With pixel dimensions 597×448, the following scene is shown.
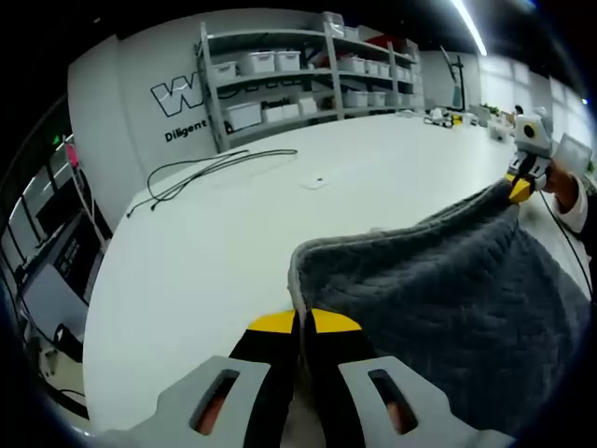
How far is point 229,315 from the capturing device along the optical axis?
15.5 centimetres

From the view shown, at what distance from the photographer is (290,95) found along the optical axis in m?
2.414

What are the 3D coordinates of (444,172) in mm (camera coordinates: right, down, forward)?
(295, -107, 322)

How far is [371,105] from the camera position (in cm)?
277.4

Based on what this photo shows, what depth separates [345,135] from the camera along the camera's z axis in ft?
2.130

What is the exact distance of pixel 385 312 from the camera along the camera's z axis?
0.115 meters

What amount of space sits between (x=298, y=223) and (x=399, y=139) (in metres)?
0.521

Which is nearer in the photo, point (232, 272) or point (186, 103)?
point (232, 272)

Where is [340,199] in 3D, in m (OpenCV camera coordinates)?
(0.058, -0.036, 0.288)

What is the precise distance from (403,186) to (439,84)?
578.8 centimetres

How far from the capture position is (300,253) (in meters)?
0.129

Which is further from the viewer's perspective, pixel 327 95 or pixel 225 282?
pixel 327 95

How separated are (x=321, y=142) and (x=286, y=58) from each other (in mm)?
1787

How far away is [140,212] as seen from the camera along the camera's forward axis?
0.421m

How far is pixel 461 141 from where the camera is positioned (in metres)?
0.536

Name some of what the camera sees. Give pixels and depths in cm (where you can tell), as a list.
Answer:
- white worktop (224, 233): 26.3 cm
- grey quilted towel (438, 289)

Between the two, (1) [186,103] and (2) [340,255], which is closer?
(2) [340,255]

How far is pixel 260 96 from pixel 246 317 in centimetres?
275.3
